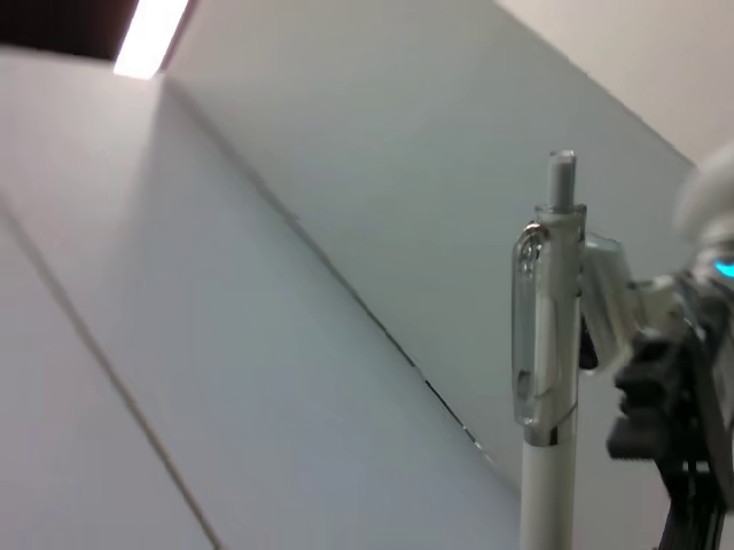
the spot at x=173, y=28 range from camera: 110.0 centimeters
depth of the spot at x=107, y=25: 199.0 centimeters
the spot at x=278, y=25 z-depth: 101.8 centimeters
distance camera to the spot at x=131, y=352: 62.8 centimeters
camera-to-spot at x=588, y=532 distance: 80.2 centimeters
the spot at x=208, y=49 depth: 111.2 centimeters
